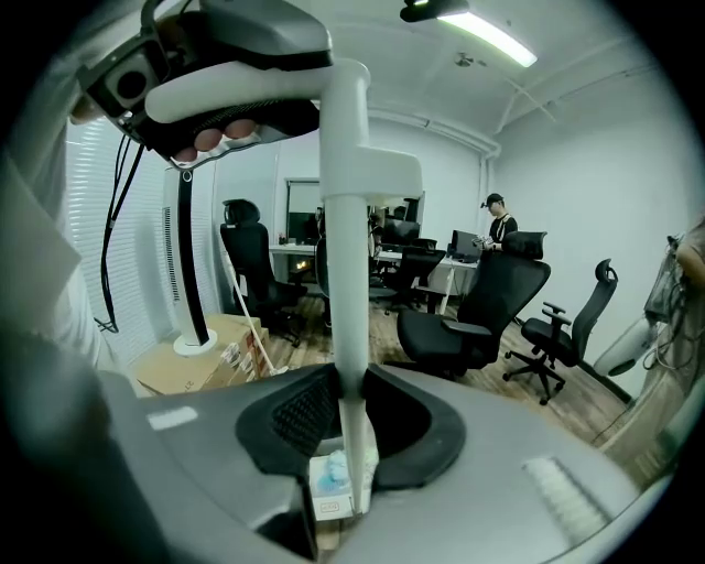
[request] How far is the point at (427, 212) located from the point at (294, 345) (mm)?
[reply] About 2684 mm apart.
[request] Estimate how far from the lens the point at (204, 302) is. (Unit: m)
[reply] Estimated at 1.014 m.
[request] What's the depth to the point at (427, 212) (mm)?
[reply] Roughly 2471 mm.
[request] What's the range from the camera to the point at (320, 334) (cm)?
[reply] Looks like 161.4 cm.
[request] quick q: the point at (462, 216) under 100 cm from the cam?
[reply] No.
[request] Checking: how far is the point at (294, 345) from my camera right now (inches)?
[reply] Around 54.9 in.
